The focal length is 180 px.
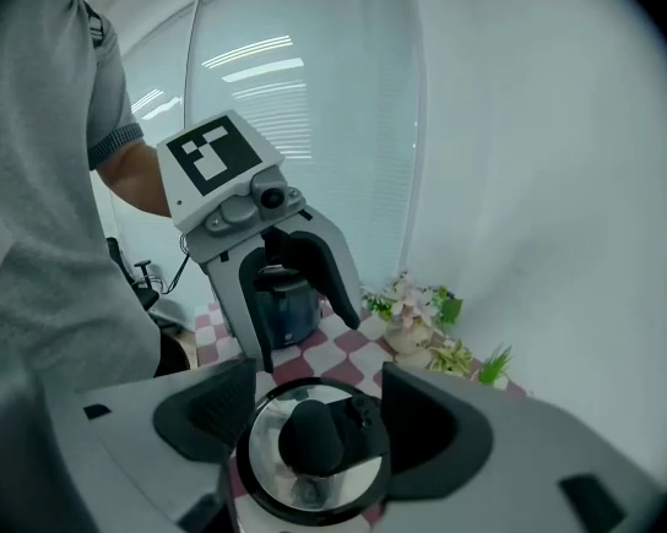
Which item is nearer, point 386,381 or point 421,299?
point 386,381

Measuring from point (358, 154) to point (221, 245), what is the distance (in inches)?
27.22

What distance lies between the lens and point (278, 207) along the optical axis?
0.439ft

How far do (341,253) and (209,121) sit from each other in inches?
5.94

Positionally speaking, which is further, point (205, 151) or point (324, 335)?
point (324, 335)

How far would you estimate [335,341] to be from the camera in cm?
43.7

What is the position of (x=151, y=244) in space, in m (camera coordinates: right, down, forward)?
(-1.296, -0.176, 0.970)

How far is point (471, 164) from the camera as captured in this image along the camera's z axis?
567mm

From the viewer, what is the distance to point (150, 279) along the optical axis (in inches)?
44.28

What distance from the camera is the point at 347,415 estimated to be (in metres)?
0.224

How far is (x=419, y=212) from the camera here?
2.218 ft

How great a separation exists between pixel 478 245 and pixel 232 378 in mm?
844

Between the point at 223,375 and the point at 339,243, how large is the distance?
12.1 cm

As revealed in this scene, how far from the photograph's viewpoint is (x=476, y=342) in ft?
1.804

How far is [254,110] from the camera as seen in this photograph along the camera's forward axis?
23.91 inches

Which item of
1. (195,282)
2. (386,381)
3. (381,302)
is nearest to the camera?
(386,381)

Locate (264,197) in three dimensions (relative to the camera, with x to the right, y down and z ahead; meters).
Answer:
(-0.048, -0.049, 0.121)

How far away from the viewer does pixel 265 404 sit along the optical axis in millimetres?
245

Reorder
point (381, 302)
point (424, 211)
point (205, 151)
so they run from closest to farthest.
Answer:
point (205, 151) → point (381, 302) → point (424, 211)

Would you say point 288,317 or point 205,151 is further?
point 288,317

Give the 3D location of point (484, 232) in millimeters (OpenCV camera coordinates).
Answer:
(571, -132, 599)

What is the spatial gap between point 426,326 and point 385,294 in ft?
0.347

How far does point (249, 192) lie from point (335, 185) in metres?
0.645
